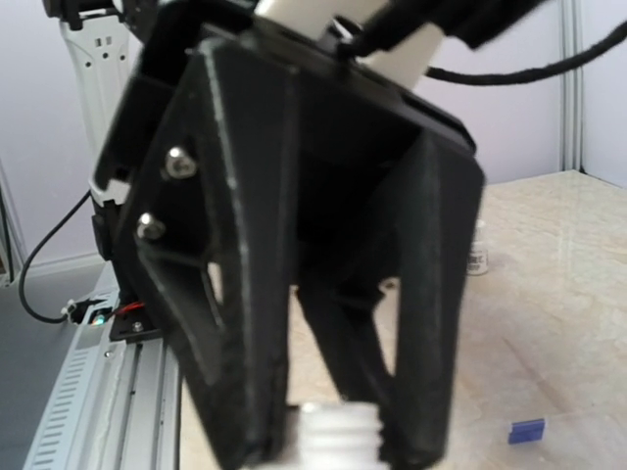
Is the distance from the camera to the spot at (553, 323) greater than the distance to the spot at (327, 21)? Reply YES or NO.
YES
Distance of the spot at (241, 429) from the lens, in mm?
approx. 73mm
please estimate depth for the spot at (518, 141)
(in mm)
approx. 892mm
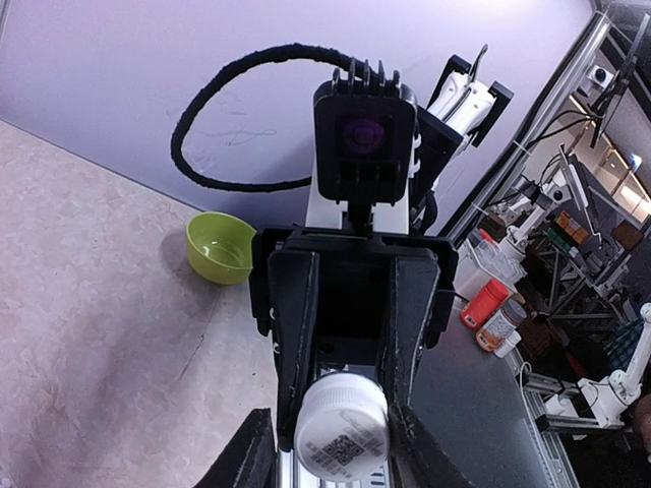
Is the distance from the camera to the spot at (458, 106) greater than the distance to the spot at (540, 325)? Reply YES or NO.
NO
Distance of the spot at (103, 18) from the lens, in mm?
approx. 440mm
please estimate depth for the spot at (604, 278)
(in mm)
approx. 2503mm
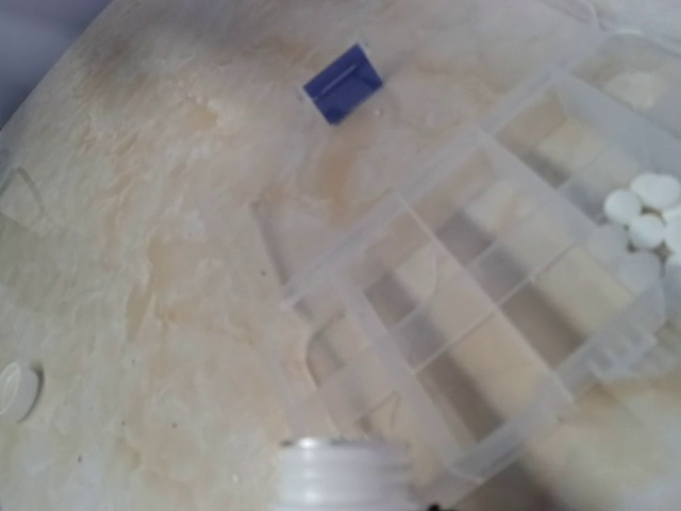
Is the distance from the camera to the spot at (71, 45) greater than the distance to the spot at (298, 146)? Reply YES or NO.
YES
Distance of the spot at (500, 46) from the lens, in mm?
approx. 168mm
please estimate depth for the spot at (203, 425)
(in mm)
approx. 158mm
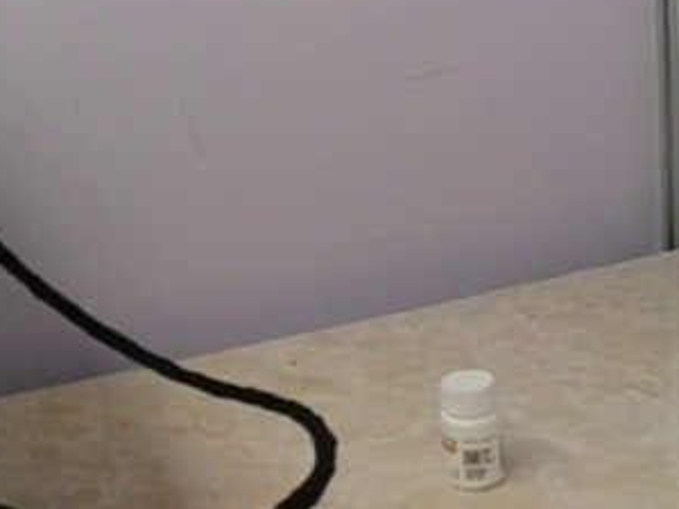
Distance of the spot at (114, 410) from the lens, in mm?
approx. 765mm
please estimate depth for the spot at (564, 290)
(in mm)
approx. 922mm
